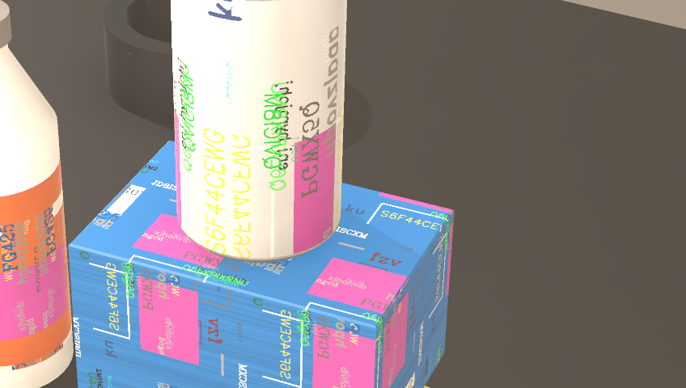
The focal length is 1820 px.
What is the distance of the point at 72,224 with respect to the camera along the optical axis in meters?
1.006

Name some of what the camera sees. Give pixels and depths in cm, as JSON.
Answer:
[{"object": "box", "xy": [259, 311], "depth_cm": 69.9}]

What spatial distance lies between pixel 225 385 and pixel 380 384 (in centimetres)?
6.6

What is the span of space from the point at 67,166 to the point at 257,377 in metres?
0.372

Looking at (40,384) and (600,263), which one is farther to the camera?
(600,263)

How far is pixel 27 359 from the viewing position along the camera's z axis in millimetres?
874

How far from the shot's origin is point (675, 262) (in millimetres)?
990

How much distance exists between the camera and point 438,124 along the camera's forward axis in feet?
3.627

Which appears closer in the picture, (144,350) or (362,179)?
(144,350)

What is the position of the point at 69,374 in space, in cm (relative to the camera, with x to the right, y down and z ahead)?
(-13.5, 8.9, 89.6)

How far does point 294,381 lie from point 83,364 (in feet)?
0.320

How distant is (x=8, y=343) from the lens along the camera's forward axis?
0.865 metres

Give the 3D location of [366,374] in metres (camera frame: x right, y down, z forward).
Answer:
(0.009, 0.069, 0.695)

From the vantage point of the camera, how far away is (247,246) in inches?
27.72

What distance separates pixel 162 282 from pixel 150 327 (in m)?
0.025

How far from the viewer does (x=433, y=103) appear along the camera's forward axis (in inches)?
44.39

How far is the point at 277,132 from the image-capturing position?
67.7 cm

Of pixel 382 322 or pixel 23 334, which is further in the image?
pixel 23 334
